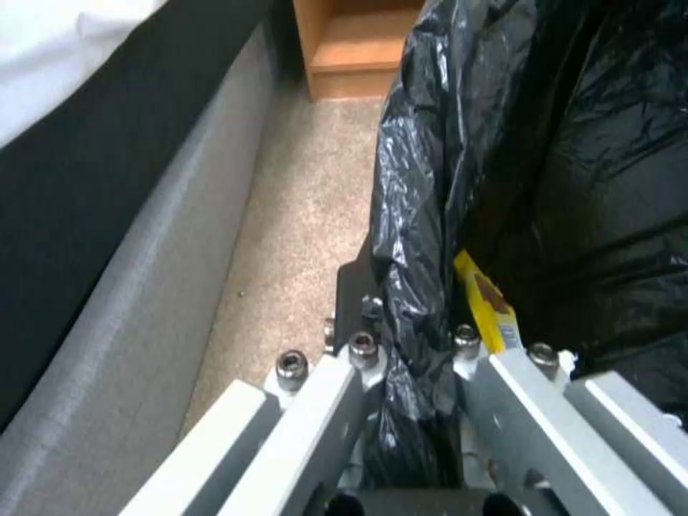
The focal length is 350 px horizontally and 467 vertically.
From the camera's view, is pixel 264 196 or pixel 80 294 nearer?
pixel 80 294

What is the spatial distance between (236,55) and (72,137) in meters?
0.310

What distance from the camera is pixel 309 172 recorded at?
2.290ft

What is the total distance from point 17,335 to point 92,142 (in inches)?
5.70

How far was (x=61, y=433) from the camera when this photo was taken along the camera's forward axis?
0.310 m

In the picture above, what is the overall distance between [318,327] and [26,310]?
32.7 cm

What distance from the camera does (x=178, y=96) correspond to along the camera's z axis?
0.443m

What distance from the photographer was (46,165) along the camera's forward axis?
0.294 metres

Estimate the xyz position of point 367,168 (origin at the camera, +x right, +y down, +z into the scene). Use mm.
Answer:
(52, -132, 678)

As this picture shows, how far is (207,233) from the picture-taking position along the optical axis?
51.9 centimetres

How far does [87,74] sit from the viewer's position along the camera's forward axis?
1.046ft

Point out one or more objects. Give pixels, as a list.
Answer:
- black bag (431, 216)
- yellow wrapper (487, 301)

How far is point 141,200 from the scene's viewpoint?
0.409m

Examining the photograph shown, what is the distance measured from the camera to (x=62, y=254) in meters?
0.323

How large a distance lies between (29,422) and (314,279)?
0.358 m

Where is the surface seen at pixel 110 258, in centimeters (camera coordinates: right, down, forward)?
(-25.2, 0.0, 37.7)

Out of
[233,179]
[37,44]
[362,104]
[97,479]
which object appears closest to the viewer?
[37,44]

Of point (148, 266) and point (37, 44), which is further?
point (148, 266)
